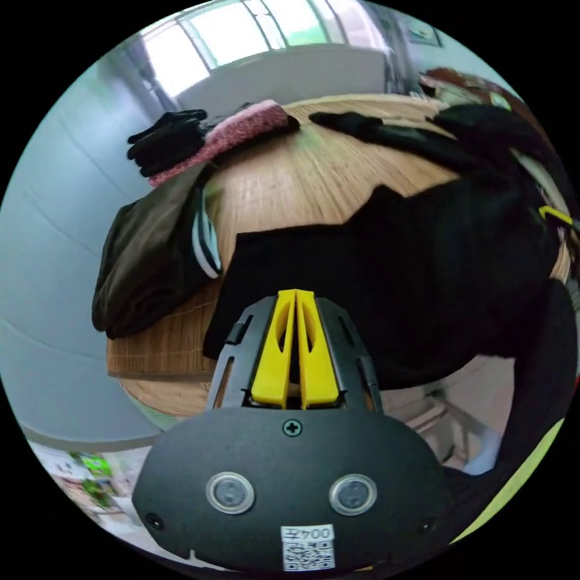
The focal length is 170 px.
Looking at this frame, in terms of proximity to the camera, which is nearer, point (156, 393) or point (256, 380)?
point (256, 380)

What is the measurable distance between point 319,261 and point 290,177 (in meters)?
0.233

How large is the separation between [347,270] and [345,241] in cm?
4.7

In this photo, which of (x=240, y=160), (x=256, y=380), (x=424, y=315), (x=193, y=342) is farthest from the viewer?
(x=240, y=160)

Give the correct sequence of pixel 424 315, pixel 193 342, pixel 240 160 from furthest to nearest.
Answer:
pixel 240 160 > pixel 193 342 > pixel 424 315

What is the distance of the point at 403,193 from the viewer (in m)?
0.232

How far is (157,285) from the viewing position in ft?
0.629

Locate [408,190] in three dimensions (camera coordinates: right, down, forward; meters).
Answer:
(0.214, -0.191, 0.231)

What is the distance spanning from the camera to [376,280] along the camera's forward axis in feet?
0.641

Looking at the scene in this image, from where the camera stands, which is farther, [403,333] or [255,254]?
[255,254]

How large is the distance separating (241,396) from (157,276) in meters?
0.212

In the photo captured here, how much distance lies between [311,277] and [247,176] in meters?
0.362

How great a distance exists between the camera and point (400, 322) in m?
0.166

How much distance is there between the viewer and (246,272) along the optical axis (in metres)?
0.256

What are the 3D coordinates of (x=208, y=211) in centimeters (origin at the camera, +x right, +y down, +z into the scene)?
(-20.4, -20.6, 36.0)

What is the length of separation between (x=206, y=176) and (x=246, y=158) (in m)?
0.180

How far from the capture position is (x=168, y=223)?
188 mm

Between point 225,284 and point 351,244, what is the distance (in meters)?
0.196

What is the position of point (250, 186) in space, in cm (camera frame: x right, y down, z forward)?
(-9.7, -25.9, 35.1)

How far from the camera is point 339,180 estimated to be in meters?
0.281

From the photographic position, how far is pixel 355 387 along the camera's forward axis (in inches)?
2.50

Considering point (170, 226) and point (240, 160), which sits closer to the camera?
point (170, 226)

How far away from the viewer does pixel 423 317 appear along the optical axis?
0.158 m
